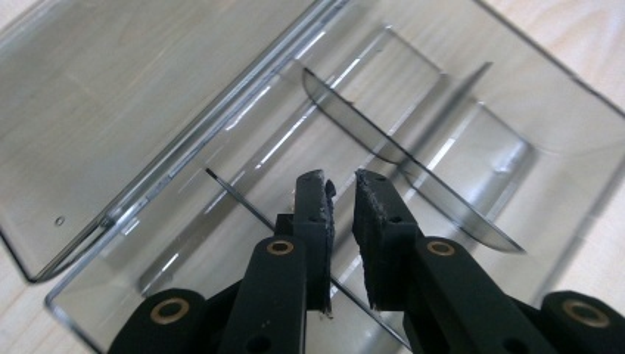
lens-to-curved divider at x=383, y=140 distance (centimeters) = 15
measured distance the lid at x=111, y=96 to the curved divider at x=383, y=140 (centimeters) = 13
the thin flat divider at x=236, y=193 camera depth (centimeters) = 15
